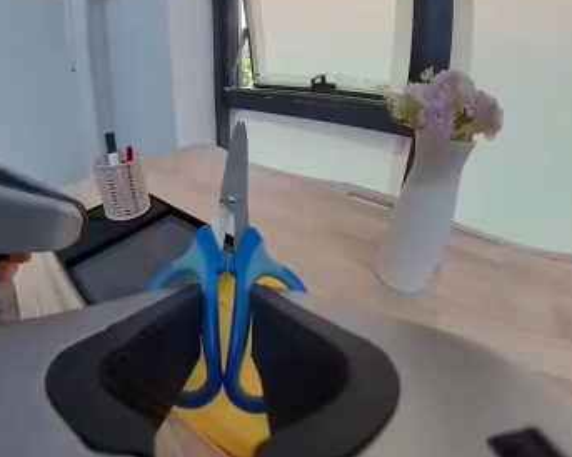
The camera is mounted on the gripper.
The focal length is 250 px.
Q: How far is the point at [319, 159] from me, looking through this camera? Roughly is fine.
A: The depth is 109cm.
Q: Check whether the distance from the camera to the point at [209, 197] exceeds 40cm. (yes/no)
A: Yes
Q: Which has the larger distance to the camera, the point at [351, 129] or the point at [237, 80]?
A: The point at [237, 80] sits farther back.
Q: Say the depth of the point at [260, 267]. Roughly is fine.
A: It's roughly 12cm from the lens.
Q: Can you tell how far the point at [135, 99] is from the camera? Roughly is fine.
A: 104cm or so.
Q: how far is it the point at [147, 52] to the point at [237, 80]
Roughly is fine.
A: They're about 47cm apart.
